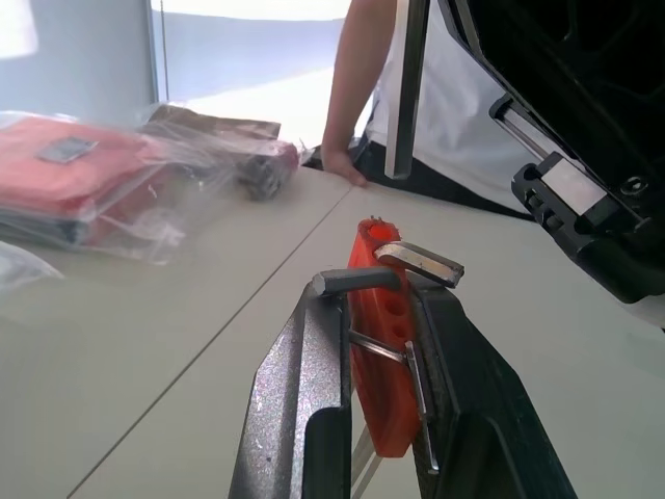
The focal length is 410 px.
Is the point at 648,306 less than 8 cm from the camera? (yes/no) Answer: No.
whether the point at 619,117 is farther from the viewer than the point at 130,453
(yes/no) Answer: No.
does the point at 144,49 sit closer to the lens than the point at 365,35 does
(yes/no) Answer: No.
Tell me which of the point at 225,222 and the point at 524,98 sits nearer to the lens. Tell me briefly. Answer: The point at 524,98.
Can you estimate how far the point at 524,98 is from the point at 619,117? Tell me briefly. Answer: The distance is about 1.7 cm.
